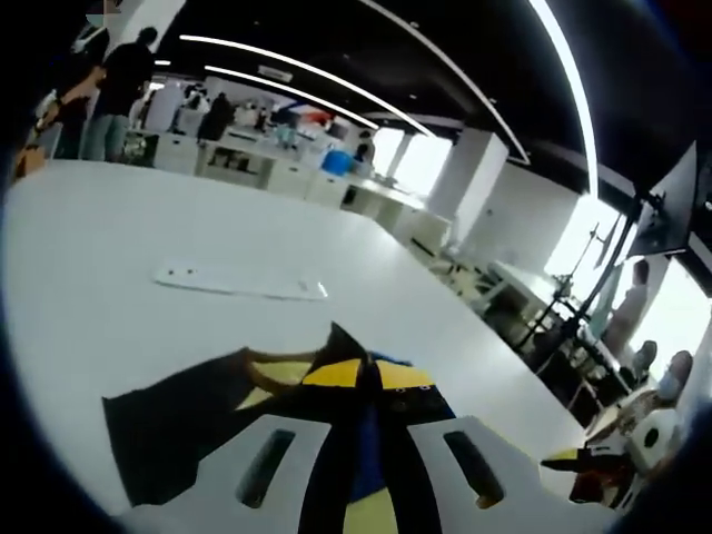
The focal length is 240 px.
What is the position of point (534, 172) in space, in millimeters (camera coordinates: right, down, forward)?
(3499, -1864, 3740)

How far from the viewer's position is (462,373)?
364 millimetres

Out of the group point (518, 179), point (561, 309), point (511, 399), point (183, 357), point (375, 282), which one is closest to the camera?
point (183, 357)

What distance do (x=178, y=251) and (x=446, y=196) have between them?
4407 mm

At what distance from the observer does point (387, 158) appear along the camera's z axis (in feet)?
18.33

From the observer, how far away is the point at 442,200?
13.768 ft

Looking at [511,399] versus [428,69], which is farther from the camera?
[428,69]

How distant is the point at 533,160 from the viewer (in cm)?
364.8

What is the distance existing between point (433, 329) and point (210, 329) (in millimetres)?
403

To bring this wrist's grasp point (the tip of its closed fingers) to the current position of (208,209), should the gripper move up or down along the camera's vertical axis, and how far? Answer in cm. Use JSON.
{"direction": "up", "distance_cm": 18.8}

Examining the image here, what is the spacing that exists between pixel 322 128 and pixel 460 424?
6.42 meters

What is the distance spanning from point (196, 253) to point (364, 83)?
5349 millimetres

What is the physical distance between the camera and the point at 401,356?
1.150 feet

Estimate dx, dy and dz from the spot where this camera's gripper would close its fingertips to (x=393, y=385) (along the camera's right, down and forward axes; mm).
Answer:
(14, 3, -32)

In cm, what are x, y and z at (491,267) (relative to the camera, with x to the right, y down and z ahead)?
(124.1, 4.8, 212.1)

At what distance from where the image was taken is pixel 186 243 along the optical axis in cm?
34.9

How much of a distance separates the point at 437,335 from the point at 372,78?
4.97 meters

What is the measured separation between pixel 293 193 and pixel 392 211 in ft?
4.47

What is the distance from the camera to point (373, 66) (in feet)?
10.22

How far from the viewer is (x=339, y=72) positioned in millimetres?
3759

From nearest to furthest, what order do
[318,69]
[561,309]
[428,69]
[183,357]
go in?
[183,357] < [561,309] < [428,69] < [318,69]

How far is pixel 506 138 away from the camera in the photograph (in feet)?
11.32

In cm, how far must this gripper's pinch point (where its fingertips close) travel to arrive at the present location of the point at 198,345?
21.2

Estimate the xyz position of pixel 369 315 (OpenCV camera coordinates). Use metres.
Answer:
(0.007, 0.095, 0.419)

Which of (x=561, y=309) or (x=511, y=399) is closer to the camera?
(x=511, y=399)

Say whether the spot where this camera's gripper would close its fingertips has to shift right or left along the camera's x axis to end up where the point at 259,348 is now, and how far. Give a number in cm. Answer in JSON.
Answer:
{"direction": "left", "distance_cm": 12.7}
